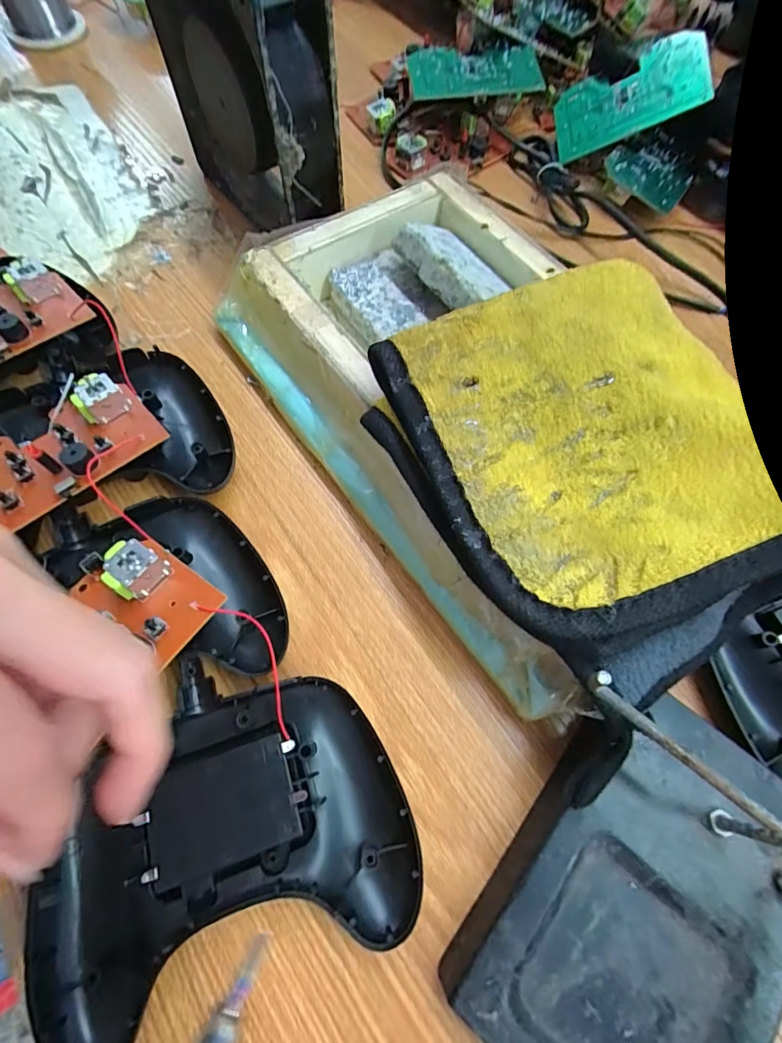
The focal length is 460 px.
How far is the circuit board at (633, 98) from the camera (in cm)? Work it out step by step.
Endpoints: (554, 129), (710, 59)
Real span: about 11.7 cm
Apparent span = sqrt((710 - 554)^2 + (129 - 59)^2) = 171 px
Distance from the camera = focal length * real span / apparent span = 460 * 11.7 / 171 = 31.5 cm
